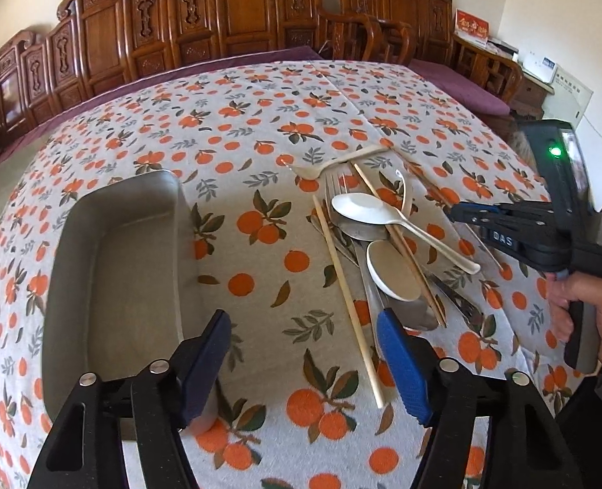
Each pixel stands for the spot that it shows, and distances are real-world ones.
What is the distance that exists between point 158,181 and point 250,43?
1.135 meters

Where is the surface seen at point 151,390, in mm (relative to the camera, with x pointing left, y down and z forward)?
(46, 45, 63)

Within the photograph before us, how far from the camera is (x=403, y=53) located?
0.644m

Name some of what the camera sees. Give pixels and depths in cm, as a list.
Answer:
- cream round spoon (393, 271): 18.4 cm
- pale chopstick (348, 297): 20.0 cm
- white spoon (359, 209): 22.1 cm
- empty metal tray (118, 254): 21.5 cm

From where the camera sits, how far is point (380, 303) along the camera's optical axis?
0.197 m

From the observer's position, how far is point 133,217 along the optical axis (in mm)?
233

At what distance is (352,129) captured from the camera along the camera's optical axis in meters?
0.348

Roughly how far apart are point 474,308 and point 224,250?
228 millimetres

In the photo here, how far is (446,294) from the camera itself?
203mm

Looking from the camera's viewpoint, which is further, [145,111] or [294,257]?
[145,111]

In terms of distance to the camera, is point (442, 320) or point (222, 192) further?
point (222, 192)

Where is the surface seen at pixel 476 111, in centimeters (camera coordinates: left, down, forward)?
(-69.5, -53.2, 79.0)

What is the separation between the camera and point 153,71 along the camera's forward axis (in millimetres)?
904

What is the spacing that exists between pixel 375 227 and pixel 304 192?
0.085 metres

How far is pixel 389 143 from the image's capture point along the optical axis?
1.087 ft

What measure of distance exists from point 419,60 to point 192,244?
4.825 ft

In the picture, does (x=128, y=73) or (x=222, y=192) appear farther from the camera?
(x=128, y=73)

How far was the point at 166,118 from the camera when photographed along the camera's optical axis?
0.374 metres
